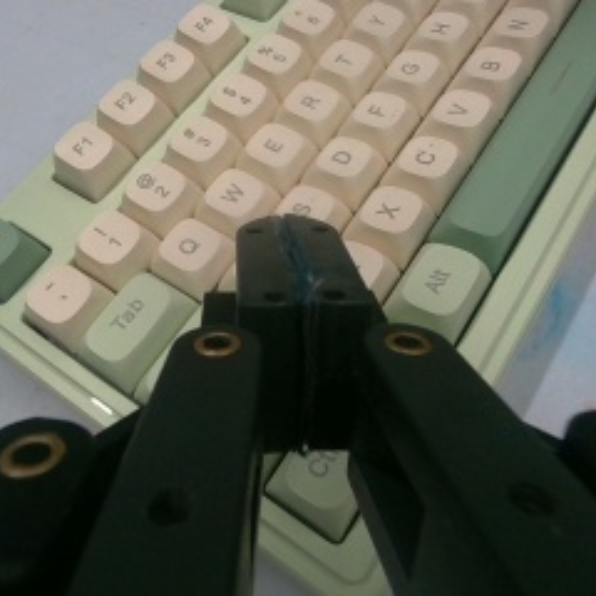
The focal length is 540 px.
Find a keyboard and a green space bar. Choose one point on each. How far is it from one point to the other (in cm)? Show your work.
Keyboard: pixel (415, 120), depth ≈ 14.8 cm
Green space bar: pixel (492, 204), depth ≈ 12.8 cm
Offset in the image plane ≈ 2.9 cm
Depth offset = 14.8 - 12.8 = 2.0 cm
Distance = √(offset in the image plane² + depth offset²) = √(2.9² + 2.0²) = 3.5 cm
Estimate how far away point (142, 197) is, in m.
0.142
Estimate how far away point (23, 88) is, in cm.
23.7
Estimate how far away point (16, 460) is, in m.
0.061
